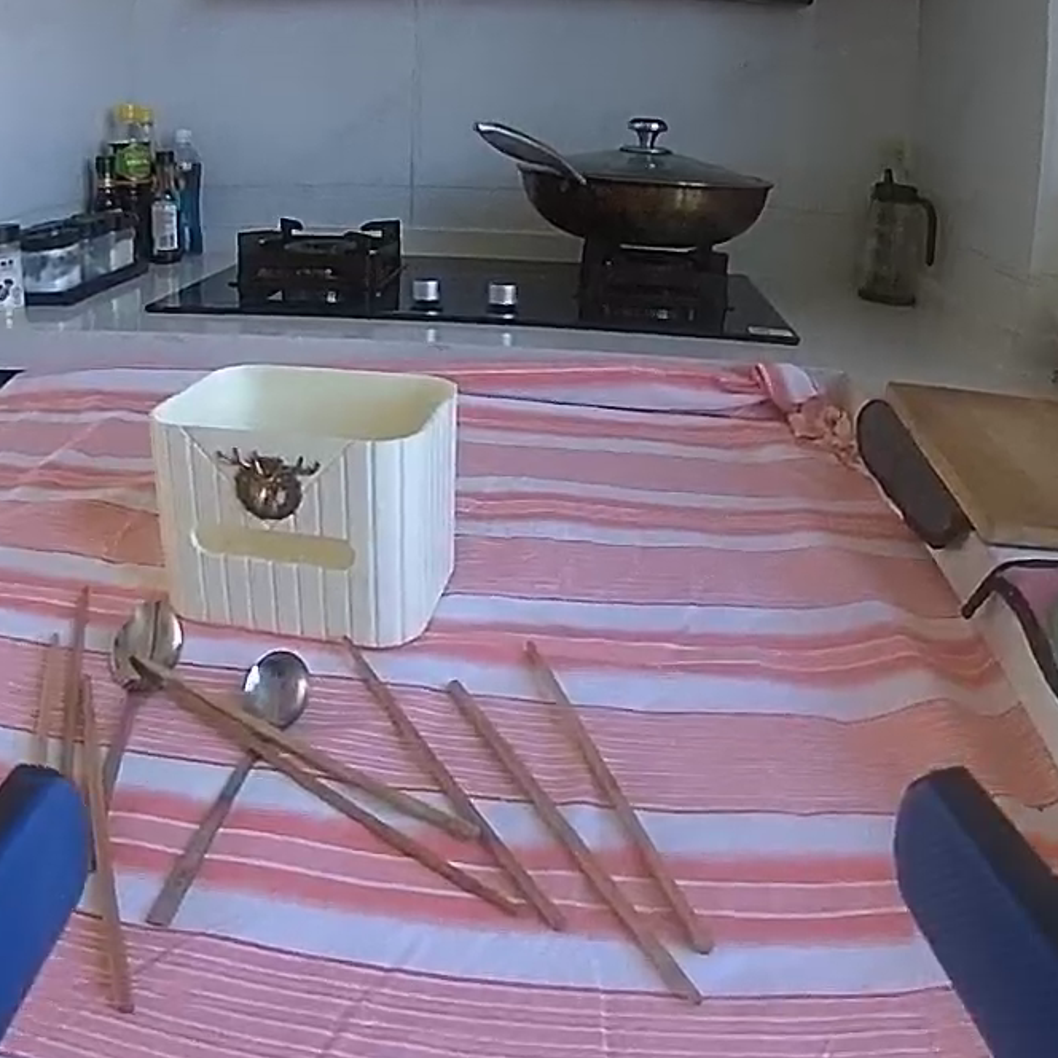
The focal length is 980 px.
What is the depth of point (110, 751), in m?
0.45
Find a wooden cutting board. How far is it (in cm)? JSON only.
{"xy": [1049, 475], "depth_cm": 61.9}
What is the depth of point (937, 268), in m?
1.26
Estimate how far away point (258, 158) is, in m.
1.52
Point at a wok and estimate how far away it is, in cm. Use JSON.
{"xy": [642, 195], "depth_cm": 109.0}
